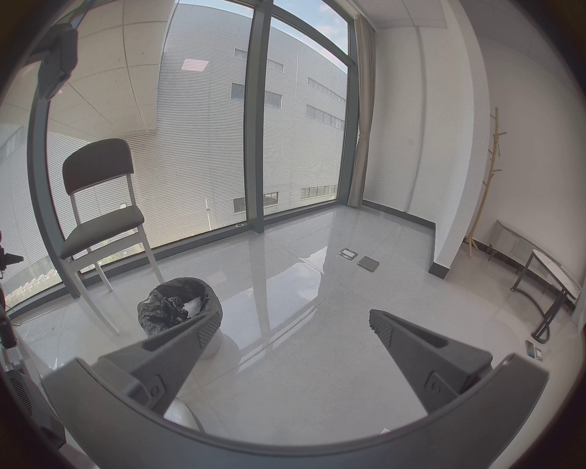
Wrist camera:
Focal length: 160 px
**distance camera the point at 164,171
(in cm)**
~80.1 cm

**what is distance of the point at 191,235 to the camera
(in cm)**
~108.4 cm

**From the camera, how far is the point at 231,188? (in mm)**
~1191 mm

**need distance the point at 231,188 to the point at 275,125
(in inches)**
~26.5 in

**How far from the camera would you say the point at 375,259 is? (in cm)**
~105.9 cm

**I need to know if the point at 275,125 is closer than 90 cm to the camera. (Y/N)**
N

